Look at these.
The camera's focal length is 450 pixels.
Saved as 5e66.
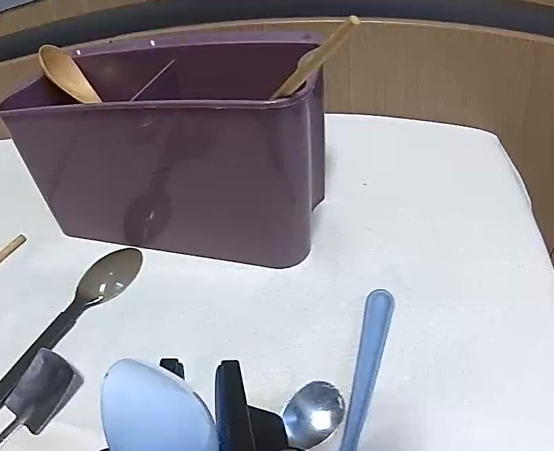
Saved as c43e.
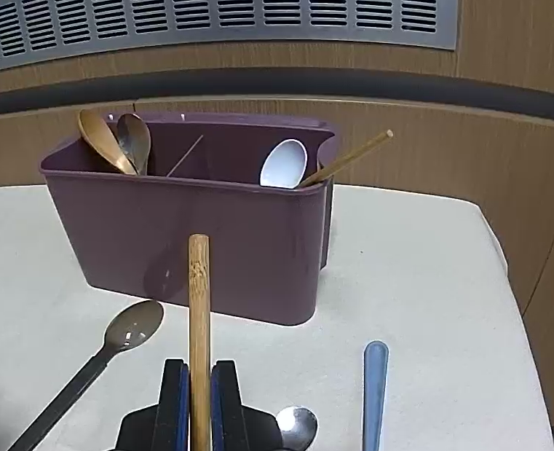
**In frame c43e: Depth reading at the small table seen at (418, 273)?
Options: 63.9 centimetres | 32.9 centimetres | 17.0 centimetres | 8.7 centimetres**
32.9 centimetres

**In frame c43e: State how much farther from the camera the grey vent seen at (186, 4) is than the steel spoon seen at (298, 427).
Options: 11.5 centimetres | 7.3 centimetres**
11.5 centimetres

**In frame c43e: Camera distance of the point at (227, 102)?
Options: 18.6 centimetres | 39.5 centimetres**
39.5 centimetres

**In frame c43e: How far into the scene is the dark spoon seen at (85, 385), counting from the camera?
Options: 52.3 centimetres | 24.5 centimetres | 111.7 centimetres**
24.5 centimetres

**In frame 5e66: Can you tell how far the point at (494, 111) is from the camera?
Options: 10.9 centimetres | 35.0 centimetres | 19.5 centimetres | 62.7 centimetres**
35.0 centimetres

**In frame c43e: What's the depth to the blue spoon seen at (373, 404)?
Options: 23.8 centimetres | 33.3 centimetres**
23.8 centimetres

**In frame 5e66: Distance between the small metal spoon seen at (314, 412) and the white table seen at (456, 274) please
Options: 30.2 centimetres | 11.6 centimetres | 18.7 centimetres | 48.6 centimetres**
11.6 centimetres

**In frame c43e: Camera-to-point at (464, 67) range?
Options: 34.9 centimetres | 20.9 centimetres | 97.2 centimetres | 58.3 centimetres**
34.9 centimetres

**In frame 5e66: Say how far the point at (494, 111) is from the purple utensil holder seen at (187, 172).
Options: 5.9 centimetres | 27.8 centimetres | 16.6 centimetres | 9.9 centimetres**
27.8 centimetres

